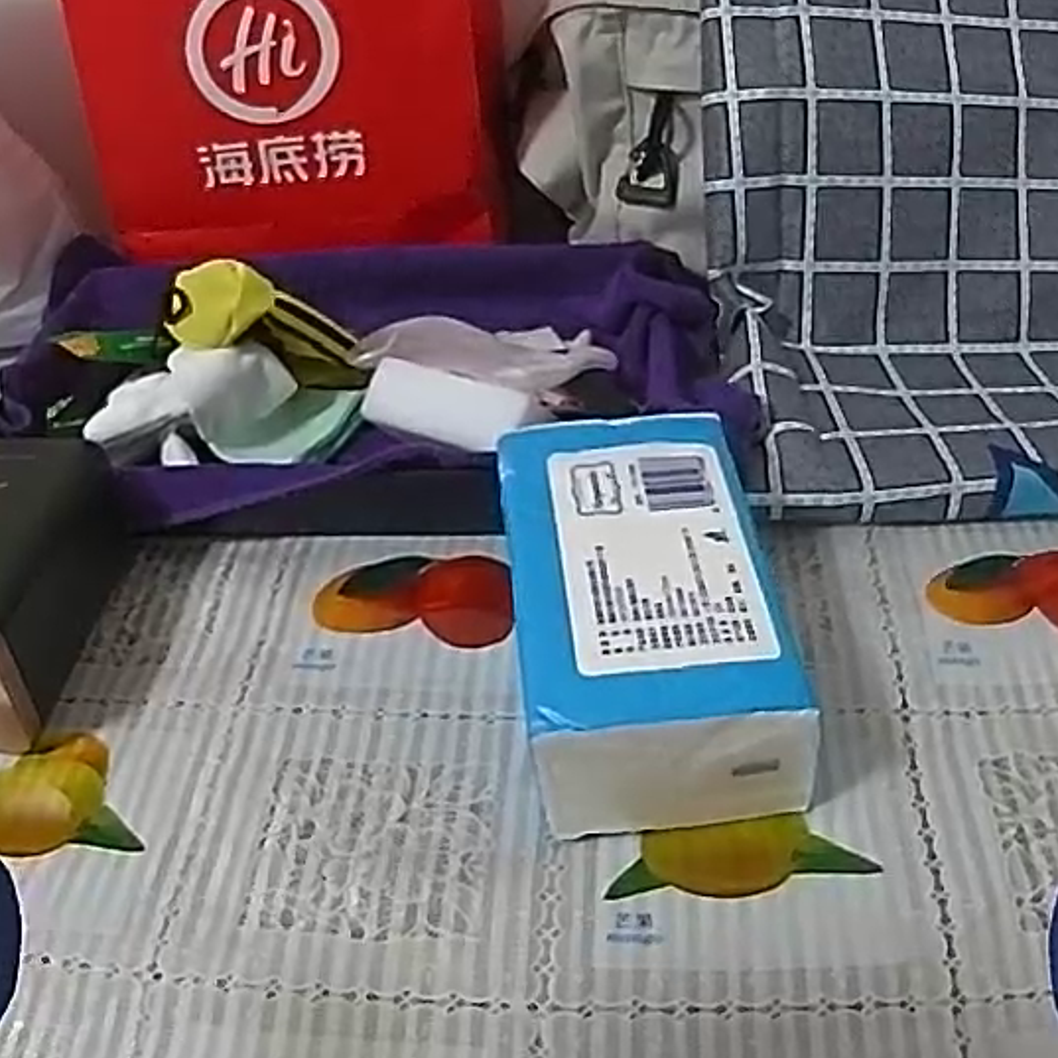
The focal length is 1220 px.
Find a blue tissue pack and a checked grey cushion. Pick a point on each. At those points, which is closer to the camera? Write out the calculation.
Blue tissue pack: pixel (670, 708), depth ≈ 35.9 cm
Checked grey cushion: pixel (944, 146), depth ≈ 56.7 cm
Comparison: 35.9 < 56.7
Answer: blue tissue pack
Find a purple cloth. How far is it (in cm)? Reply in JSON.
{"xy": [615, 290], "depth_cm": 59.4}
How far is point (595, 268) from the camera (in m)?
0.65
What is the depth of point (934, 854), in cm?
37.3
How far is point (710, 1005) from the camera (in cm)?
33.6
